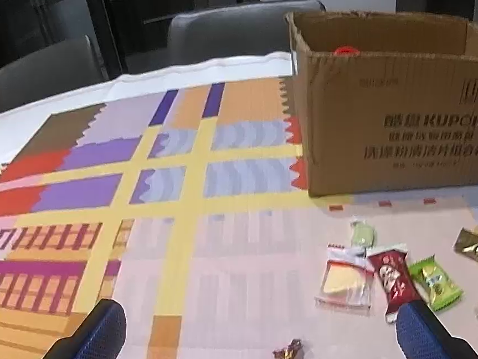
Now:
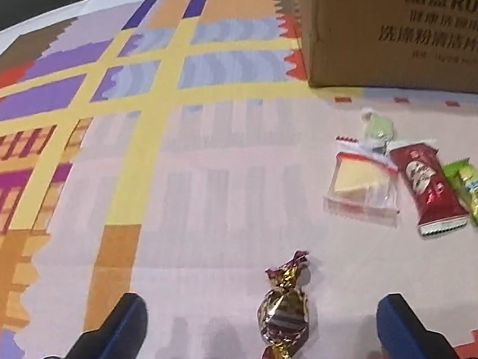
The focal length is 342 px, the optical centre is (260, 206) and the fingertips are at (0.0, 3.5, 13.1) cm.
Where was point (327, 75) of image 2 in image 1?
[323, 188]
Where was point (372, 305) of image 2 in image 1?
out of view
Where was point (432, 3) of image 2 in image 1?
[408, 124]
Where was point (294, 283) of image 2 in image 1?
out of view
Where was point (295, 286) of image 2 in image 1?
out of view
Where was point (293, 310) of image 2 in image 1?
out of view
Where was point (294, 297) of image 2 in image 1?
out of view
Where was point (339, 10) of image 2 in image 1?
[330, 140]
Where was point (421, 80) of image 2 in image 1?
[403, 183]
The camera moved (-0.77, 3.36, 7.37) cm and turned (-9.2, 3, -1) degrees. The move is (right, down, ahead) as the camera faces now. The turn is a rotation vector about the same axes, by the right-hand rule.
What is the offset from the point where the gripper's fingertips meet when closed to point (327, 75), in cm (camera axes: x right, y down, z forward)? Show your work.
Match in image 1: (323, 188)
Lens distortion: too large to triangulate
Depth ≈ 25.3 cm
Right of the camera ≈ 5.3 cm
Down from the camera ≈ -10.4 cm
Offset = (right, down, depth) - fingertips = (5.3, -10.4, 25.3) - (0.0, 3.5, 13.1) = (5.3, -13.9, 12.2) cm
Would closing now pinch that exact spot? no
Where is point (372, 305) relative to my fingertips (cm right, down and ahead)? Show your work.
Match in image 1: out of view, so can't triangulate
Depth ≈ 15.5 cm
Right of the camera ≈ 5.4 cm
Down from the camera ≈ 4.8 cm
Offset = (right, down, depth) - fingertips = (5.4, 4.8, 15.5) - (0.0, 3.5, 13.1) = (5.4, 1.3, 2.4) cm
Would closing now pinch that exact spot? no
